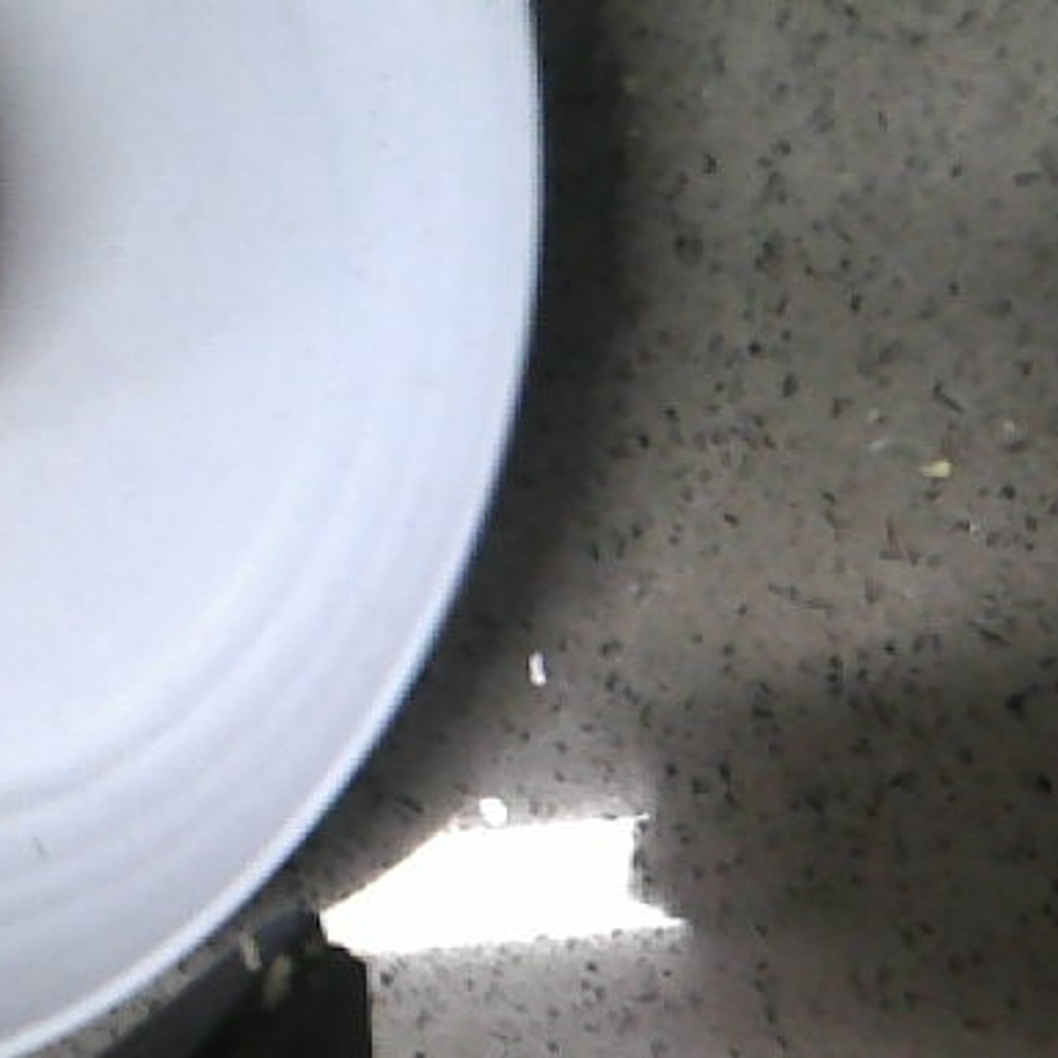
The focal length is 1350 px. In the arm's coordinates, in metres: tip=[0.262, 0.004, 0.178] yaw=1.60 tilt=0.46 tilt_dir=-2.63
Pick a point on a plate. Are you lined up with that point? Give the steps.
Plate: pixel (169, 467)
Going straight down, the gripper lands at: (855, 890)
Offset right in the picture: about -0.096 m
Offset up in the picture: about 0.061 m
Picture right, in the arm's axes = (cos(yaw), sin(yaw)) = (cos(1.60), sin(1.60)) = (-0.029, 1.000)
Picture up, in the arm's axes = (-sin(yaw), cos(yaw)) = (-1.000, -0.029)
Move = offset right * picture right + offset up * picture up = -0.096 * (-0.029, 1.000) + 0.061 * (-1.000, -0.029) = (-0.058, -0.098) m
New position = tip + move = (0.262, 0.004) + (-0.058, -0.098) = (0.204, -0.094) m
Length of the move = sqrt((-0.058)^2 + (-0.098)^2) = 0.114 m
Lined up (within 0.02 m)? 0.114 >= 0.02, so no
